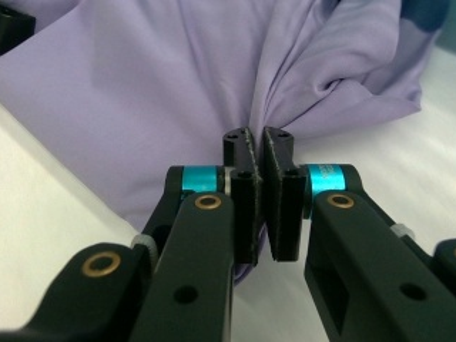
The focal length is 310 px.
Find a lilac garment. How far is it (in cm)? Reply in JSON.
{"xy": [138, 76], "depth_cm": 12.8}
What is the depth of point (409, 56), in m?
0.12
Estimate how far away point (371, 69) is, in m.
0.11
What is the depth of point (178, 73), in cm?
12.2
